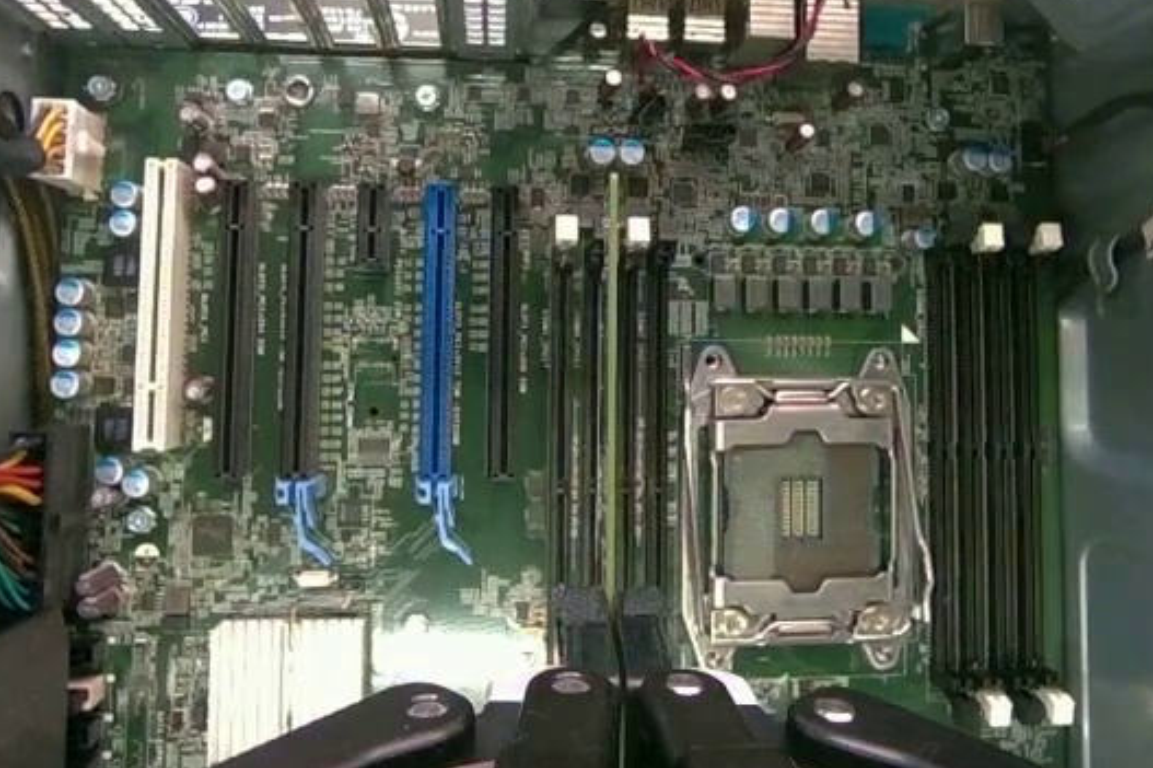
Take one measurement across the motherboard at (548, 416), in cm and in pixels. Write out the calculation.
Actual size ≈ 30.4 cm
Edges: (95, 427), (1051, 405)
Size in pixels = √((1051 − 95)² + (427 − 405)²) = 956 px
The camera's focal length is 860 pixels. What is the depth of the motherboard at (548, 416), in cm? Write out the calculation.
Depth = focal length × actual size ÷ size in pixels = 860 × 30.4 ÷ 956 = 27.3 cm
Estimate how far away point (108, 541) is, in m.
0.257
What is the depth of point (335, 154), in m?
0.272
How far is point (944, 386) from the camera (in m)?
0.281
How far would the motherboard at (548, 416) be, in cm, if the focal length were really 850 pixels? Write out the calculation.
Depth = focal length × actual size ÷ size in pixels = 850 × 30.4 ÷ 956 = 27.0 cm
